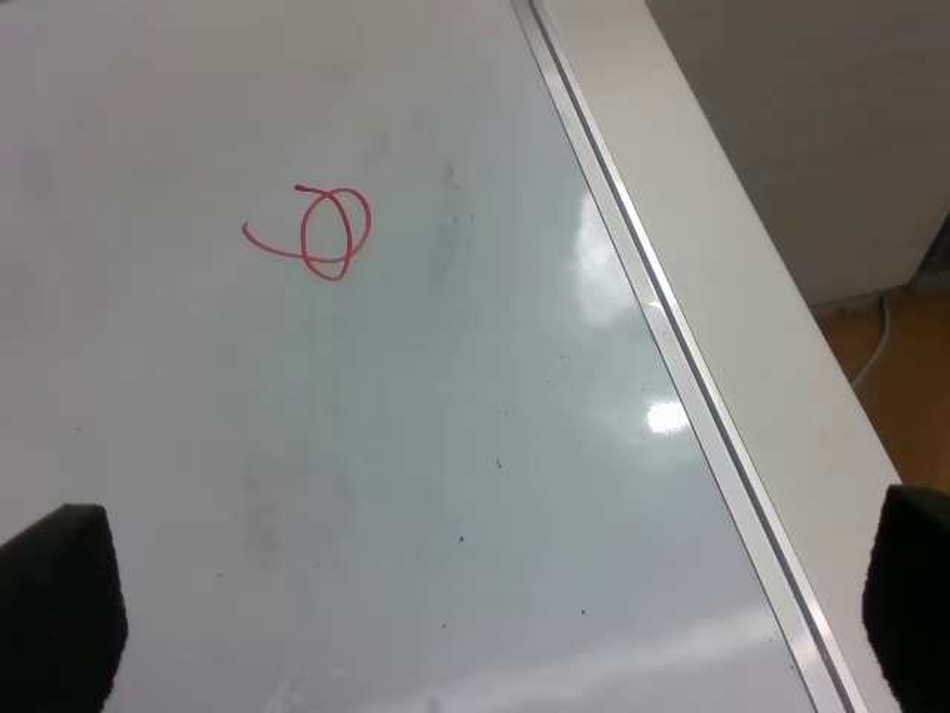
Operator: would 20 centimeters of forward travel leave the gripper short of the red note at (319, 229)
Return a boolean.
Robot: true
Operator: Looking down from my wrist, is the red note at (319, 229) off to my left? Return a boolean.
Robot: true
